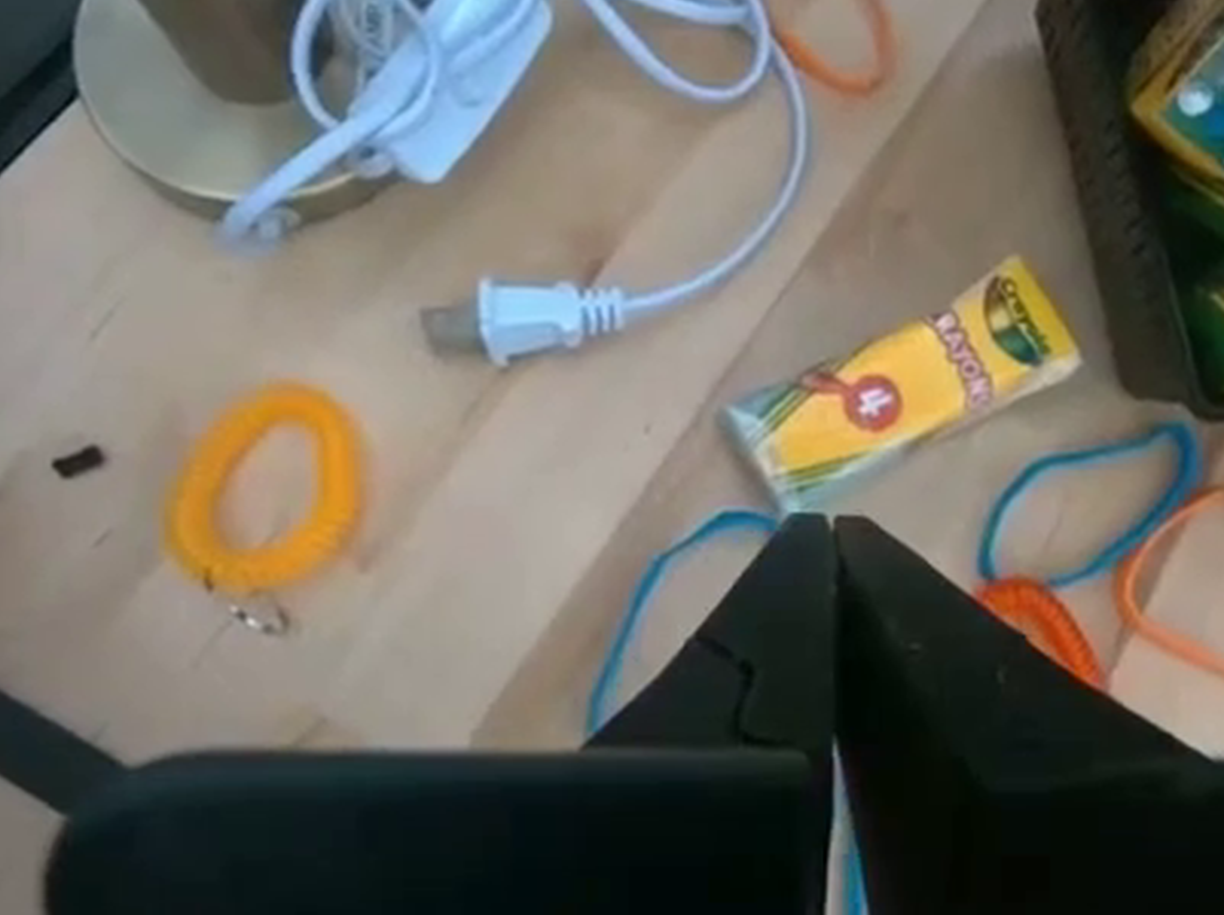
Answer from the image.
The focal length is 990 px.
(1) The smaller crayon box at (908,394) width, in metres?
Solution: 0.030 m
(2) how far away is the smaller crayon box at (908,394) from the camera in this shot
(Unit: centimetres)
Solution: 26.6 cm
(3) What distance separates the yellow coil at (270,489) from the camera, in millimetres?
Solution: 260 mm
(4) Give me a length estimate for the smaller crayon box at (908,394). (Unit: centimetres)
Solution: 9.4 cm
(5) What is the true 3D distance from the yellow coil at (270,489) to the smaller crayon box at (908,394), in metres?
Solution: 0.171 m
